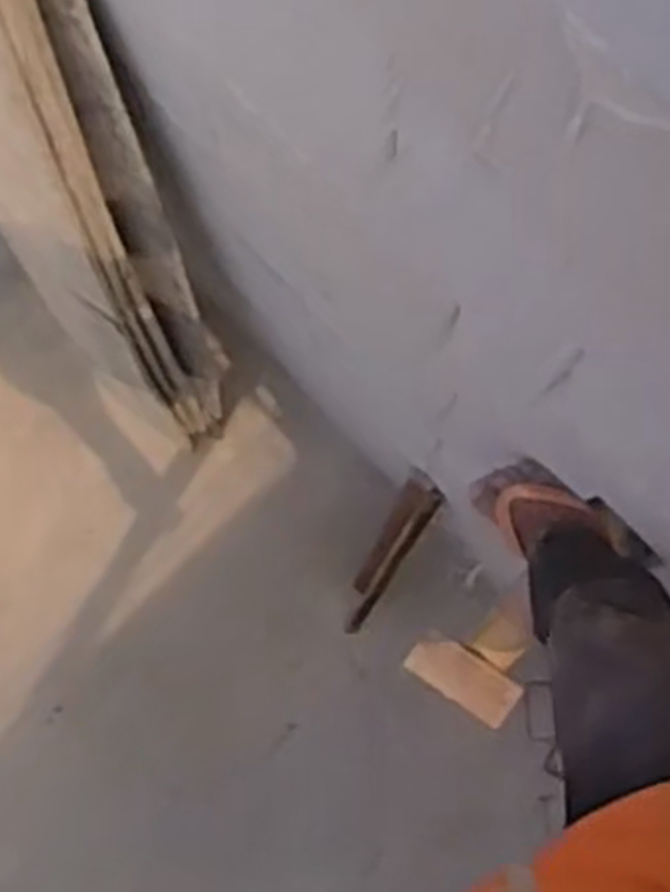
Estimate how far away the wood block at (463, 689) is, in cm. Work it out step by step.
Edges: (415, 644), (512, 711)
Actual span ≈ 13.3 cm
Apparent span = √((512 − 415)² + (711 − 644)²) = 118 px
Focal length ≈ 1260 px
Depth = focal length × actual span / apparent span = 1260 × 13.3 / 118 = 142.0 cm
